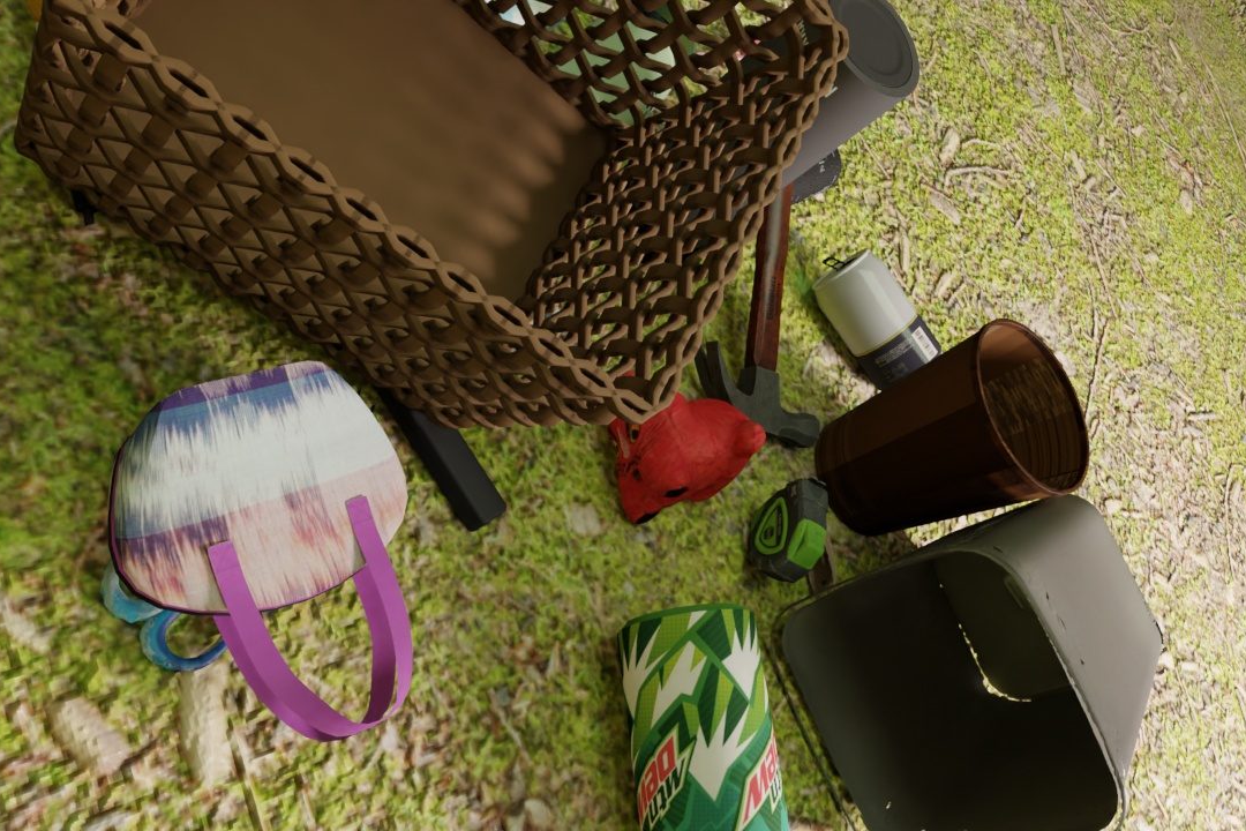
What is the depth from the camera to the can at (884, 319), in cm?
89.5
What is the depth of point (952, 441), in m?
0.73
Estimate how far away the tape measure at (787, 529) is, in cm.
73.7
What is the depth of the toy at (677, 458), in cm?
70.2
